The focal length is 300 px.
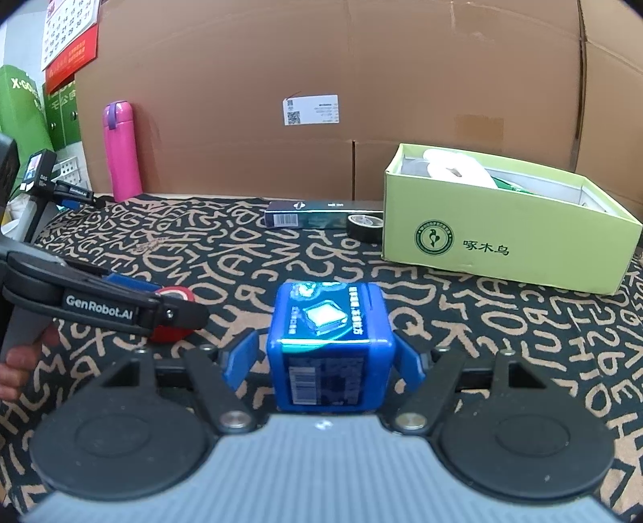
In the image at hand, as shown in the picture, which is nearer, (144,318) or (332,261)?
(144,318)

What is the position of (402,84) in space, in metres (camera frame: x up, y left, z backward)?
(0.230, -0.101, -0.327)

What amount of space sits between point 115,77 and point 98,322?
59.1 cm

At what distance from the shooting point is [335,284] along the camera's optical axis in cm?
15.1

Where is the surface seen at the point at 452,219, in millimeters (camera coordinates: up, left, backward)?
(38, -110, -237)

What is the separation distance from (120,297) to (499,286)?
287mm

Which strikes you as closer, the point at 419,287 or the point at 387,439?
the point at 387,439

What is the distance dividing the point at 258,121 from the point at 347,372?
1.289ft

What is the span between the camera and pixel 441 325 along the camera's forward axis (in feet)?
0.675

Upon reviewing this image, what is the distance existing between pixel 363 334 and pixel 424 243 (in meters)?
0.160

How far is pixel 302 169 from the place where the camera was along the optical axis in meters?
0.425

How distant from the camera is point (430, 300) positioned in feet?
0.756

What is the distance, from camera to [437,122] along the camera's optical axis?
341 millimetres

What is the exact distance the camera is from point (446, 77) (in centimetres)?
30.5

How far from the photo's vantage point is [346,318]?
13.2cm

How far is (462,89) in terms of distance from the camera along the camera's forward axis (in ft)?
1.009

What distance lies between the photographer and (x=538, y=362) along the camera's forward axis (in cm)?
16.3

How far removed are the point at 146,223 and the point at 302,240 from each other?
9.68 inches

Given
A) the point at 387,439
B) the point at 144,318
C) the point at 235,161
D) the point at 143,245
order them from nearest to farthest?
the point at 387,439 < the point at 144,318 < the point at 143,245 < the point at 235,161

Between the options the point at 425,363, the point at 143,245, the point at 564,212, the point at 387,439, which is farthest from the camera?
the point at 143,245

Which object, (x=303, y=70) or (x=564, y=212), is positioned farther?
(x=303, y=70)

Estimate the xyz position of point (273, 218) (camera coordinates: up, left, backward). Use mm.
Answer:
(52, 59, -343)

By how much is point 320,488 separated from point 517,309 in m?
0.241
